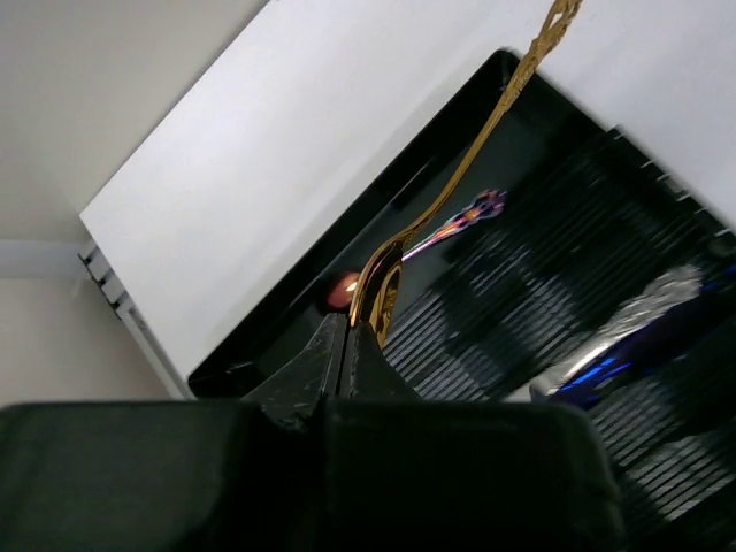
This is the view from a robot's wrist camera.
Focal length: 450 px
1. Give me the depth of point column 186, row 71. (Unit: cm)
38.9 cm
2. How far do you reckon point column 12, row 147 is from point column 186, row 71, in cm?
14.7 cm
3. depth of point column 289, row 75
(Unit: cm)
37.4 cm
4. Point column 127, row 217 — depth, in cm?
42.0 cm
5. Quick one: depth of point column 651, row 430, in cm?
28.4 cm
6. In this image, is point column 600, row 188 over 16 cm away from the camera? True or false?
true
